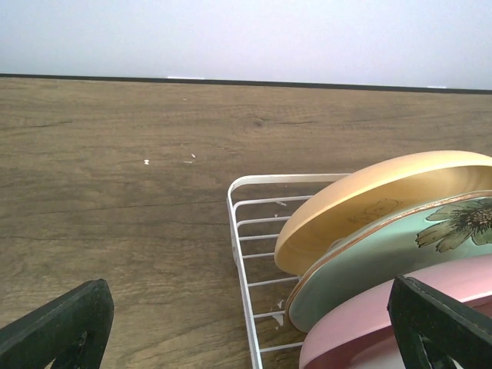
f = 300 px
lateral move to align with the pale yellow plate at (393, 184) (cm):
right by 9.0
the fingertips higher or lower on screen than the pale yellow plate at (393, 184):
lower
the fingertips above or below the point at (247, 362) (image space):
above
